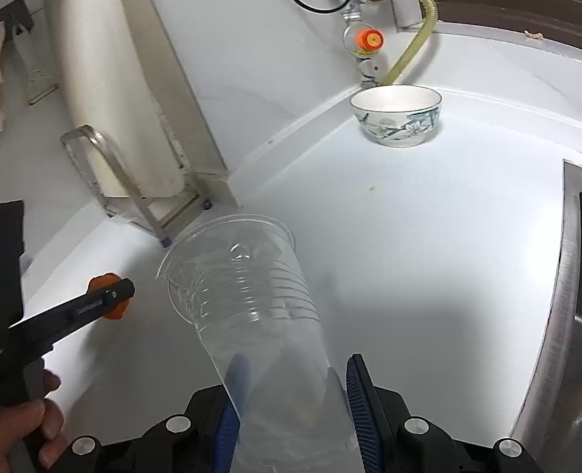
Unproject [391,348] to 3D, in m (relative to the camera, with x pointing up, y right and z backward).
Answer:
(-0.072, 0.066, -0.193)

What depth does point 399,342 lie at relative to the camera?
19.4 cm

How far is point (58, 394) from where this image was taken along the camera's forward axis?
0.232m

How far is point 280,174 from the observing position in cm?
40.0

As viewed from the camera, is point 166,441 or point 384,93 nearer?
point 166,441

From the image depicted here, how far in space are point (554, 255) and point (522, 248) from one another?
0.110ft

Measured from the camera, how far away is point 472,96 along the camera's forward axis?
0.390 meters

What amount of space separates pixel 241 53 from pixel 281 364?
0.337 m

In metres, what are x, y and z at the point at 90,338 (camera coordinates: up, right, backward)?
(-0.099, -0.216, -0.279)

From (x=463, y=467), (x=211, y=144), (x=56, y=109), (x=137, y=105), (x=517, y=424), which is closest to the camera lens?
(x=463, y=467)

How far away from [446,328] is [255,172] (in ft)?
0.888

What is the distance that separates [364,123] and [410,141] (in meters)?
0.060

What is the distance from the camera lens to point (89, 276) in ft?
1.210

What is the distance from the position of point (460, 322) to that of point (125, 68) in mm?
321

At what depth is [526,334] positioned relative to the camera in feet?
0.550

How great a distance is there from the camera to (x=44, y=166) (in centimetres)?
38.2

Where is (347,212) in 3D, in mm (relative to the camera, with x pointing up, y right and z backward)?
(25, 55, -310)

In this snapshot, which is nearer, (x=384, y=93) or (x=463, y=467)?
(x=463, y=467)

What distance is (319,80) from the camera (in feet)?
1.402

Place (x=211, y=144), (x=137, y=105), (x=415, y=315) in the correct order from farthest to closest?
(x=211, y=144), (x=137, y=105), (x=415, y=315)

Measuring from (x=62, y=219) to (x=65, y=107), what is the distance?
18.3 centimetres

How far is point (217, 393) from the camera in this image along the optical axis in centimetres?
8.7

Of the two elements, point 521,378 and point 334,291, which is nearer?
point 521,378
